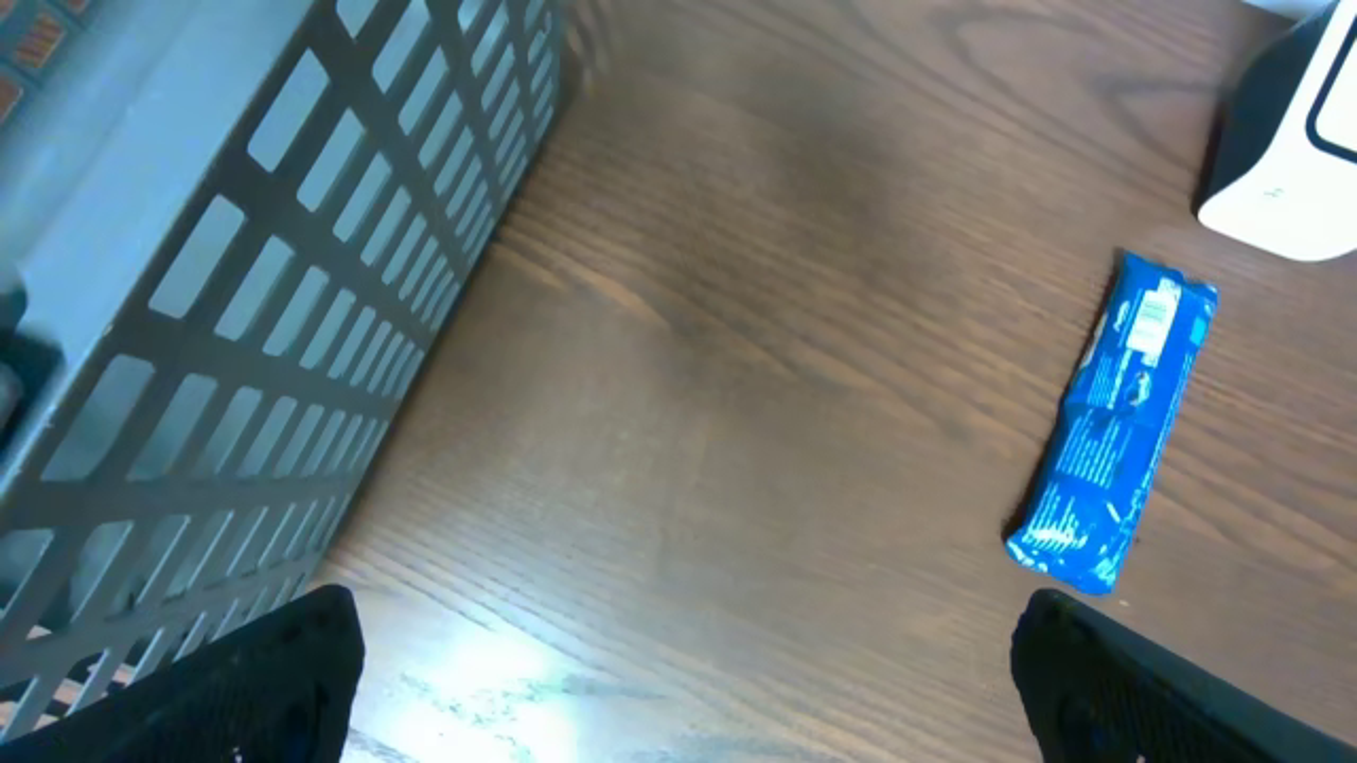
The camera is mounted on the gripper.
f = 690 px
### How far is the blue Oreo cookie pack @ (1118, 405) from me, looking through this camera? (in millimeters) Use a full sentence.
Seen from the camera, the blue Oreo cookie pack @ (1118, 405) lies at a depth of 372 mm.

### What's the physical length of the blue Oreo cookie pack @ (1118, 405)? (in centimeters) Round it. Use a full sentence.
Lengthwise, the blue Oreo cookie pack @ (1118, 405) comes in at around 18 cm.

